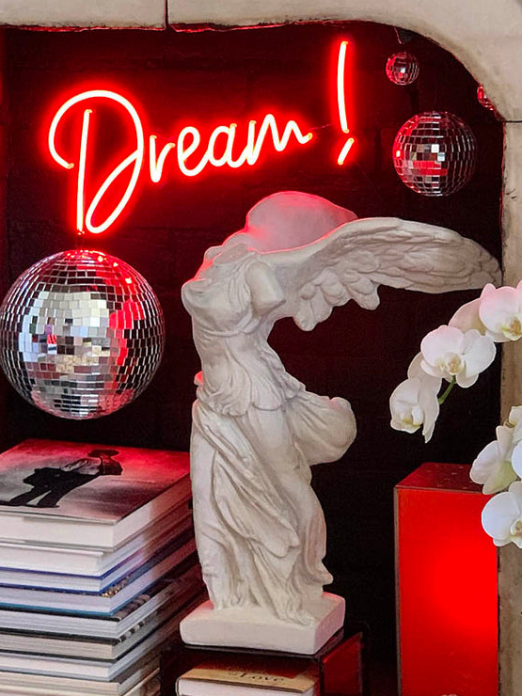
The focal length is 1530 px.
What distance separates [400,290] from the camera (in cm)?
328

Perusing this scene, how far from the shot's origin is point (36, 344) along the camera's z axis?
280 cm

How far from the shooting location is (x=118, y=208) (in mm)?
3160

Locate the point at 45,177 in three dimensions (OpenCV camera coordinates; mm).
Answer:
(-489, -387, 3463)

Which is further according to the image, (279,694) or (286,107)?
(286,107)

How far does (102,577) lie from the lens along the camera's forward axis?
9.11 ft

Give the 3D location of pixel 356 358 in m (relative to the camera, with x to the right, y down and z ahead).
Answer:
(0.21, 0.02, 3.32)

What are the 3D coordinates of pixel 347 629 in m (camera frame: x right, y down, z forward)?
(0.16, 0.53, 2.90)

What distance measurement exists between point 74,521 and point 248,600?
0.34 m

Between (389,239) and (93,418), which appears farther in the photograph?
(93,418)

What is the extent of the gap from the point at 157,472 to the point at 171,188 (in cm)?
68

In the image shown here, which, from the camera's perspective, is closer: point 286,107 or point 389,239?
point 389,239

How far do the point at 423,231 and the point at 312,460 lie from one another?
1.56ft

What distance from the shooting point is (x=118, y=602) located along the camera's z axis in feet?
9.19

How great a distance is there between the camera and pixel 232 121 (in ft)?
10.8

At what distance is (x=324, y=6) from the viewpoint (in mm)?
2541

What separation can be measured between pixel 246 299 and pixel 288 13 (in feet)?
1.61

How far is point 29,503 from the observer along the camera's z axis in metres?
2.85

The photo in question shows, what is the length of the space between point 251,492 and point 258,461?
0.18 ft

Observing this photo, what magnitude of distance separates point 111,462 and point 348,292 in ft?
2.29

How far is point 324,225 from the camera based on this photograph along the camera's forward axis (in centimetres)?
275
